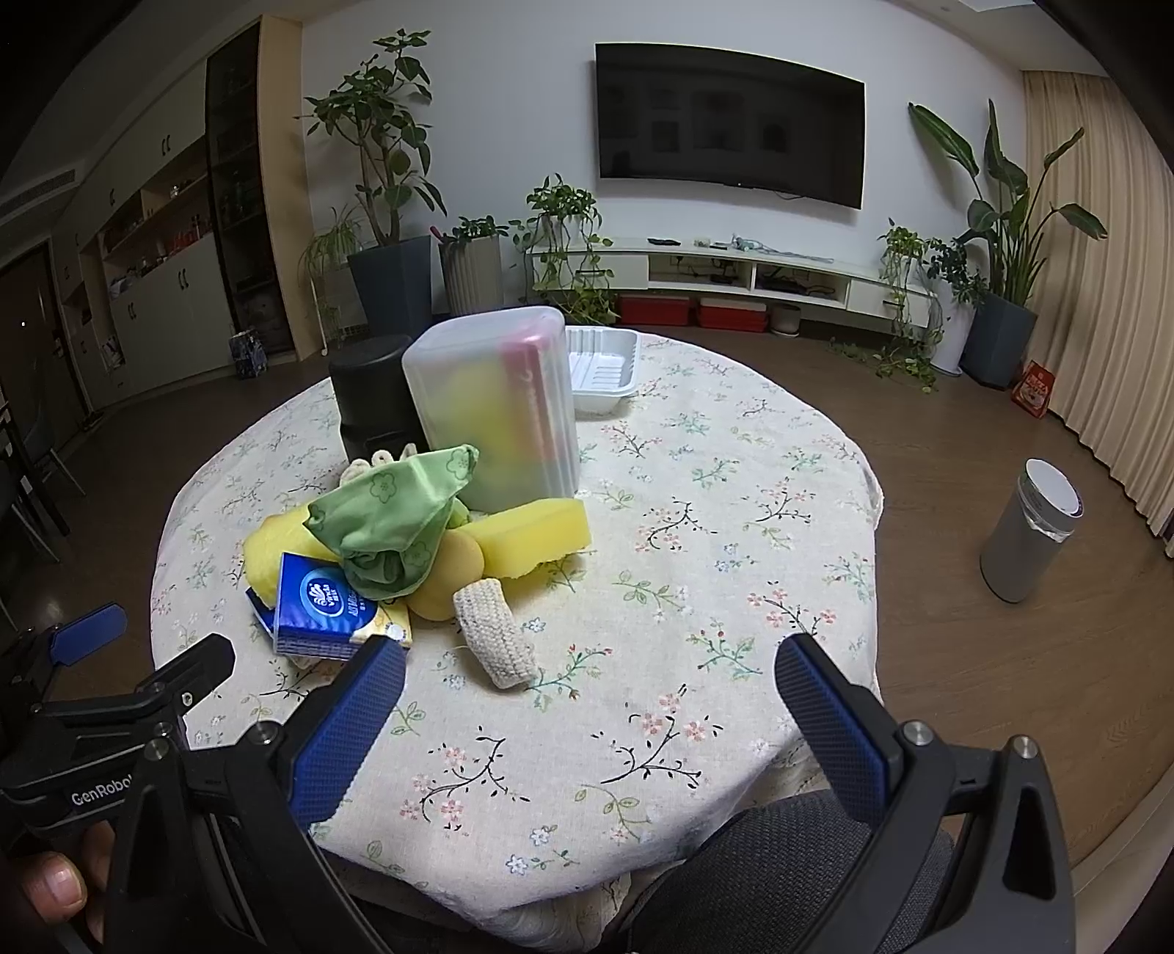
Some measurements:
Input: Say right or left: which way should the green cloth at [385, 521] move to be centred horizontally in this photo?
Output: right
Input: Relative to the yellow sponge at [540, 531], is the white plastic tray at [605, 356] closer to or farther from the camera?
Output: farther
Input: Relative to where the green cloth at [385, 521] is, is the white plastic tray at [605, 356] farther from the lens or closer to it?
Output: farther
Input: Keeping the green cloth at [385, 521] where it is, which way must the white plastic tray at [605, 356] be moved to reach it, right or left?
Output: left
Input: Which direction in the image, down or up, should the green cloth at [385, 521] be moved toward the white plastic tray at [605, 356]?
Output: up
